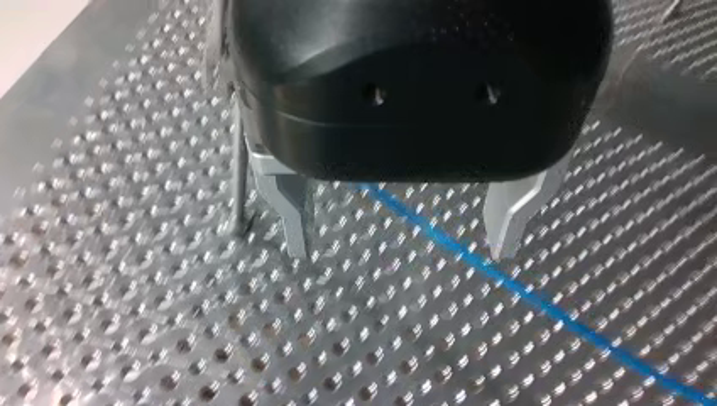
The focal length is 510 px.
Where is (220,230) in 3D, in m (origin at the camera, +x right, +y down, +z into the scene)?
(-0.088, 0.007, 0.313)

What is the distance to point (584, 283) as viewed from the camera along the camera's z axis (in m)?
0.350

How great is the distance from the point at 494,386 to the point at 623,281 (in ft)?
0.440

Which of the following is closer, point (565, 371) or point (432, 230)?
point (565, 371)

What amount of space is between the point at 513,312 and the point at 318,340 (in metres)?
0.126

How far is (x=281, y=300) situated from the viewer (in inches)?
11.70

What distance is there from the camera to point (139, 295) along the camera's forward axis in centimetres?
28.2

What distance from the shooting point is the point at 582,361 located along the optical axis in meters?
0.317

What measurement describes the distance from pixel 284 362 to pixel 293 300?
37 millimetres

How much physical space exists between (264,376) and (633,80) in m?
0.438

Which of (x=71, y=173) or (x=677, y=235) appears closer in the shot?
(x=71, y=173)

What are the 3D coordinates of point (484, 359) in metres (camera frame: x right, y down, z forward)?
(0.071, 0.083, 0.304)

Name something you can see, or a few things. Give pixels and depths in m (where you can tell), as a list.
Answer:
- cable (474,261)
- post (240,185): 0.285 m

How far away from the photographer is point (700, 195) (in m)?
0.424

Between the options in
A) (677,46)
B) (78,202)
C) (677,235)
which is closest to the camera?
(78,202)

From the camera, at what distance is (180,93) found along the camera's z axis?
14.45 inches

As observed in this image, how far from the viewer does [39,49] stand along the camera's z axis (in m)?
0.376

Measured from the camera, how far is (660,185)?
0.420m
